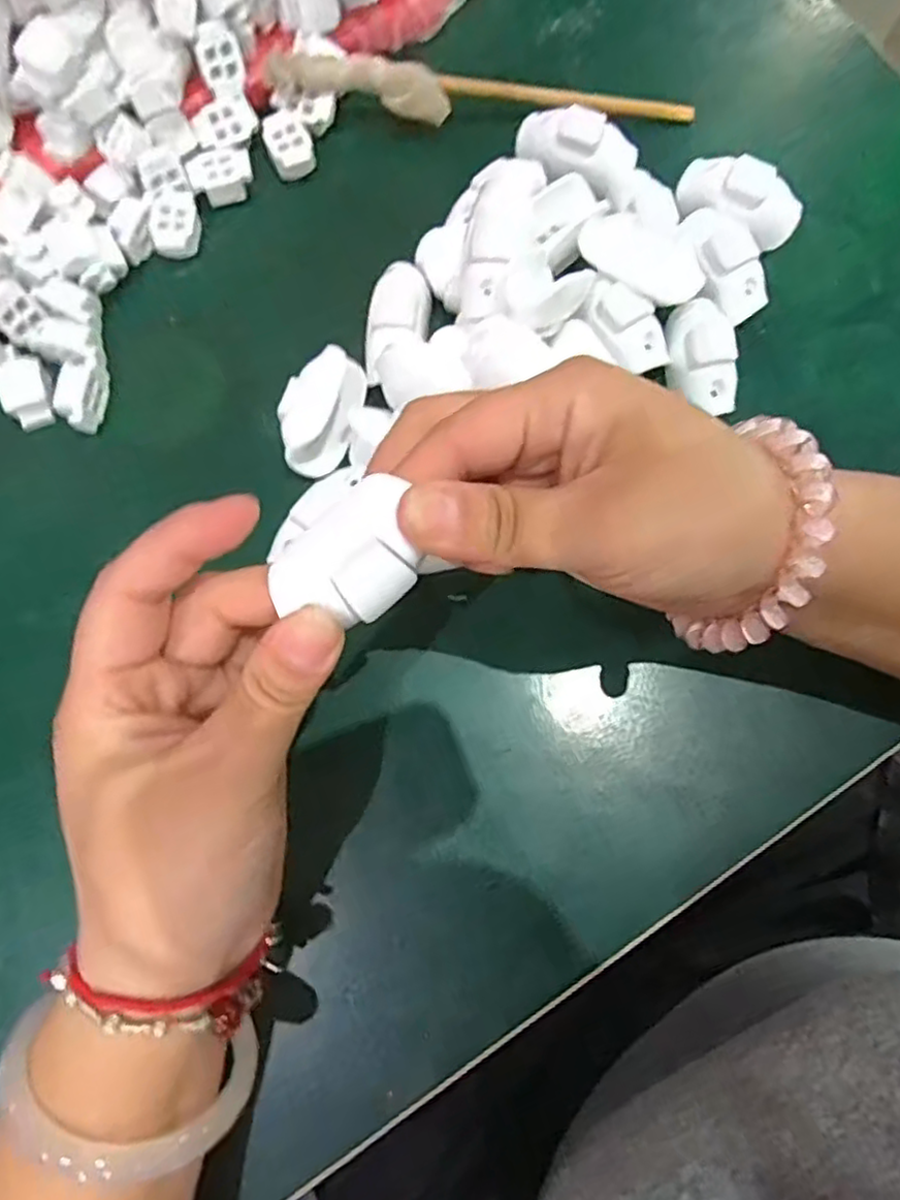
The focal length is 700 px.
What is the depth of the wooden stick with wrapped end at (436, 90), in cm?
31.6
